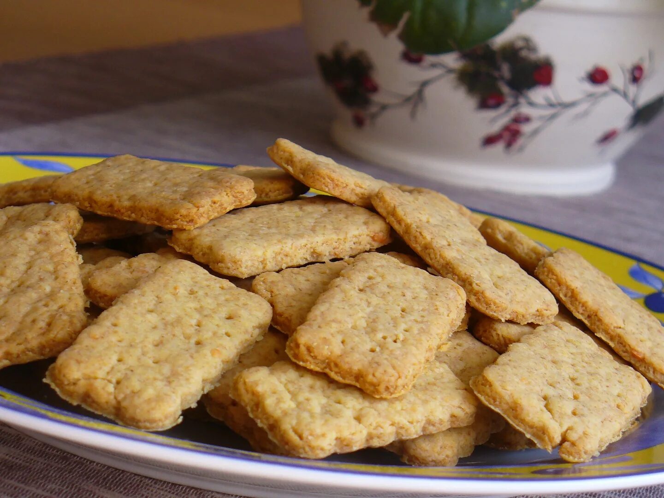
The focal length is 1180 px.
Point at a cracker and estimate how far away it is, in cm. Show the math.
Pixel: (348, 409)
Edges: (232, 397), (475, 409)
Apparent size = sqrt((475 - 232)^2 + (409 - 397)^2) = 243 px
Actual size: about 5.9 cm
Depth = focal length * actual size / apparent size = 1180 * 5.9 / 243 = 28.7 cm
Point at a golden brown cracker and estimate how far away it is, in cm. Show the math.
Pixel: (160, 347)
Edges: (66, 399), (256, 295)
Apparent size = sqrt((256 - 66)^2 + (399 - 295)^2) = 217 px
Actual size: about 5.3 cm
Depth = focal length * actual size / apparent size = 1180 * 5.3 / 217 = 28.8 cm
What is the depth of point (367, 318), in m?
0.307
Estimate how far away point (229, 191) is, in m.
0.338
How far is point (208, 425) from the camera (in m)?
0.297
